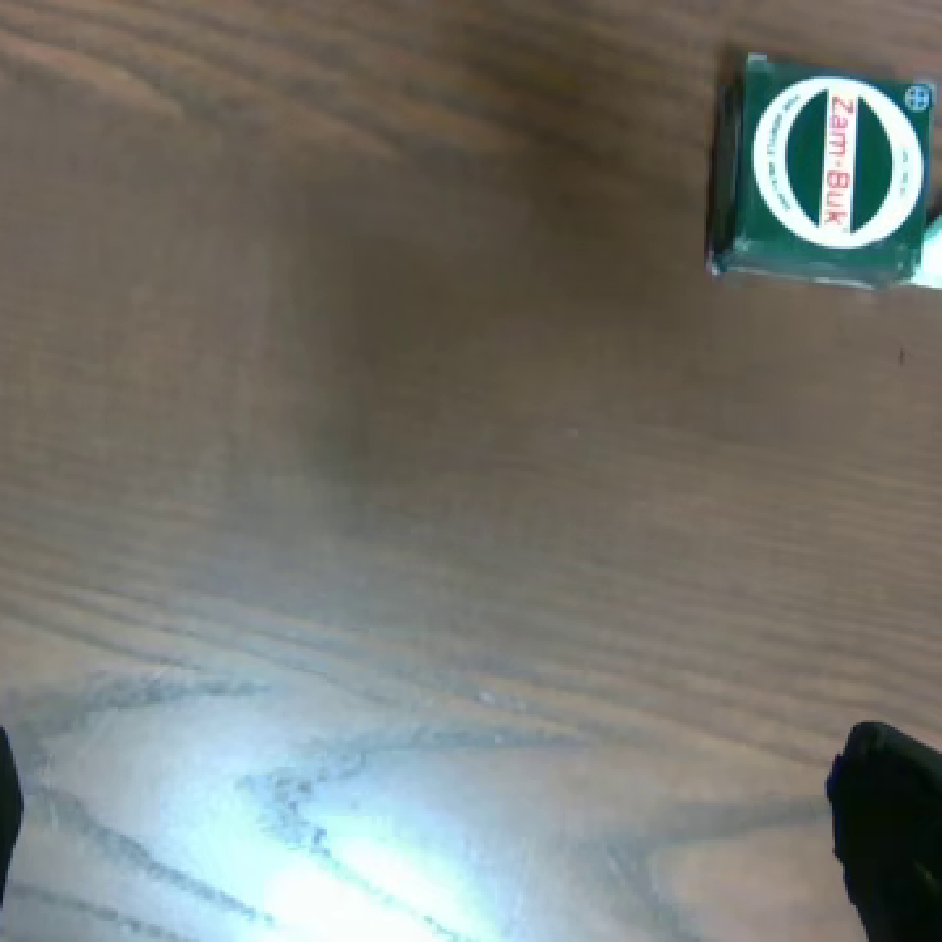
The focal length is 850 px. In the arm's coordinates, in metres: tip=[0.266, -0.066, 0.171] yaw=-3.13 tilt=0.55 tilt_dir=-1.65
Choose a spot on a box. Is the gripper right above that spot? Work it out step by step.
Box: pixel (820, 158)
Where the gripper would land: (380, 625)
Gap right in the image ~ 0.133 m
Gap up in the image ~ 0.146 m
Image right, in the arm's axes = (cos(yaw), sin(yaw)) = (cos(-3.13), sin(-3.13)) = (-1.000, -0.012)
Image up, in the arm's axes = (-sin(yaw), cos(yaw)) = (0.012, -1.000)
Move = gap right * image right + gap up * image up = 0.133 * (-1.000, -0.012) + 0.146 * (0.012, -1.000) = (-0.131, -0.148) m
Target = tip + move = (0.266, -0.066) + (-0.131, -0.148) = (0.135, -0.214) m
Distance to move = sqrt((-0.131)**2 + (-0.148)**2) = 0.198 m
Lined up (within 0.02 m)? 0.198 >= 0.02, so no
